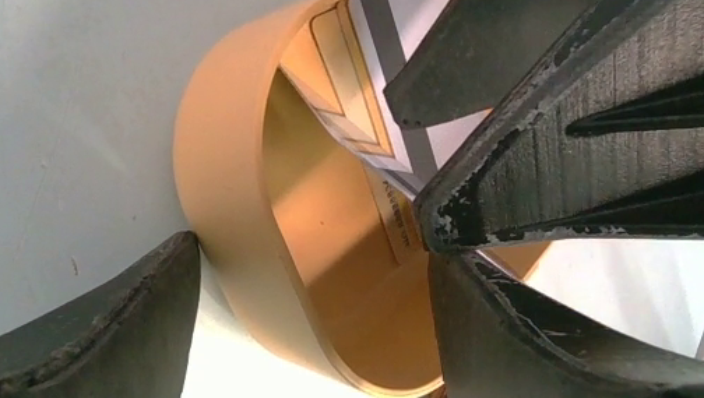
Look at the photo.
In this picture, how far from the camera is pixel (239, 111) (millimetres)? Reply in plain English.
Around 123 mm.
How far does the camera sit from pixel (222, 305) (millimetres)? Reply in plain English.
The camera is 160 mm from pixel (222, 305).
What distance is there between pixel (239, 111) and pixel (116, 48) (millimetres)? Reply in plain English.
About 40 mm apart.
